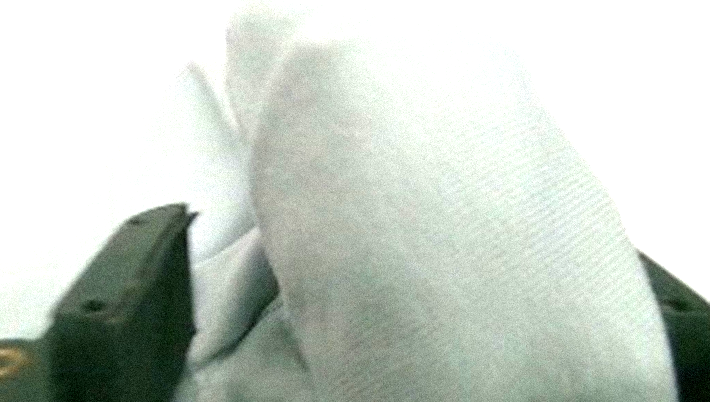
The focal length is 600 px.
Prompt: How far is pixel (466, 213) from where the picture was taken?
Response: 0.064 metres from the camera.

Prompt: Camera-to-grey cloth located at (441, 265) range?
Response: It's about 0.063 metres away.

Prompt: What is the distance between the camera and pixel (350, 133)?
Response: Roughly 0.063 metres.

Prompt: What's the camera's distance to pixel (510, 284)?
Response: 0.064 metres, roughly.

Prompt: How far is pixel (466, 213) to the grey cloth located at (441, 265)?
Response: Looks like 0.006 metres.

